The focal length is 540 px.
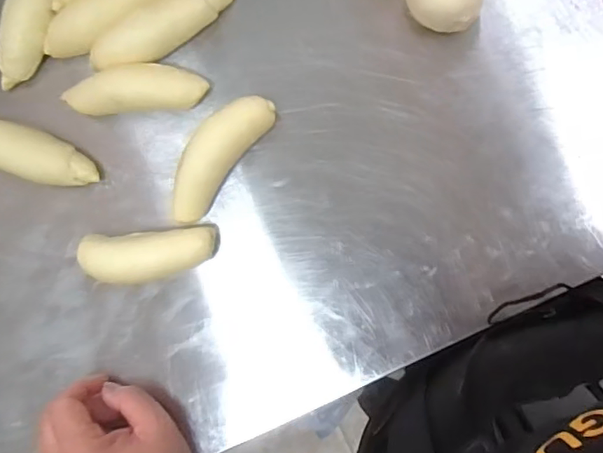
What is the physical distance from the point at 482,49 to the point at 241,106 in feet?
0.607

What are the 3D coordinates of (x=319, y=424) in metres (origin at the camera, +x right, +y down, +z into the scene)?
(0.029, 0.298, 0.843)

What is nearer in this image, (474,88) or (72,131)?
(474,88)

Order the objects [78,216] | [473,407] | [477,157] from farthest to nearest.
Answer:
[78,216]
[477,157]
[473,407]

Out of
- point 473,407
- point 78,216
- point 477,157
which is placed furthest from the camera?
point 78,216

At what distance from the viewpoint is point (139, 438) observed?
388 millimetres

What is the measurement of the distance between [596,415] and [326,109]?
0.937ft

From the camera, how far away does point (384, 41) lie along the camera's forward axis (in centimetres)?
41.8

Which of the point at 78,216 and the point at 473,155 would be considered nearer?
the point at 473,155

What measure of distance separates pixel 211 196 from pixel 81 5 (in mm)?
183

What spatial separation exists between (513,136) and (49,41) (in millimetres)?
365

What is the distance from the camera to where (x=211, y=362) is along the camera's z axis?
1.369 feet

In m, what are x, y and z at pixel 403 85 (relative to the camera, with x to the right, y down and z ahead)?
(0.079, -0.109, 0.409)

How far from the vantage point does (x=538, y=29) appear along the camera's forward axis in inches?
15.31

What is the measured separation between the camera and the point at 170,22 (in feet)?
1.336

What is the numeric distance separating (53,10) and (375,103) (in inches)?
10.27

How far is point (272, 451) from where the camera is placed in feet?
4.268

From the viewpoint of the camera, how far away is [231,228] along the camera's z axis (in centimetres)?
42.1

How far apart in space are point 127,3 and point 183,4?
0.181 ft

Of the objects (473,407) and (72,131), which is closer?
(473,407)

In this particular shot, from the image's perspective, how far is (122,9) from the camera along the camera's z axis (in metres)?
0.430

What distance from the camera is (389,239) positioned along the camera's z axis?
1.318 ft

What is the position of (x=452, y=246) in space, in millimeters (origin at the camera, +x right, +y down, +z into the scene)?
(110, 14, 391)
